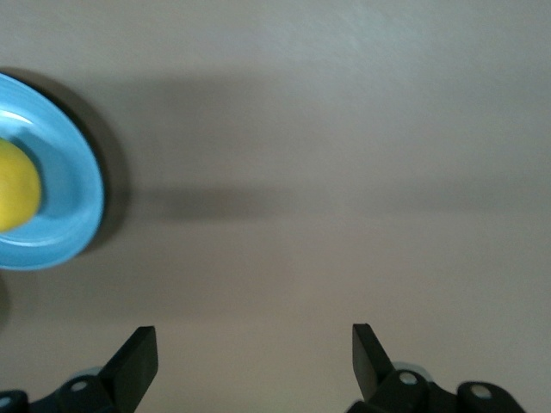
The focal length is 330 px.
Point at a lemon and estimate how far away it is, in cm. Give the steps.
Location: (20, 180)
Edge pixels: (20, 149), (20, 224)
Apparent size = 224 - 149 = 75 px
Real size ≈ 7.0 cm
Distance = focal length · real size / apparent size = 330 · 7.0 / 75 = 30.8 cm
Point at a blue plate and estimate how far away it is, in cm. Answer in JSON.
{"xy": [60, 231], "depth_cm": 34.6}
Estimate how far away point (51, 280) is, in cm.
38.3
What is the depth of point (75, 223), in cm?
34.2
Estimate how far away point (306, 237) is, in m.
0.367
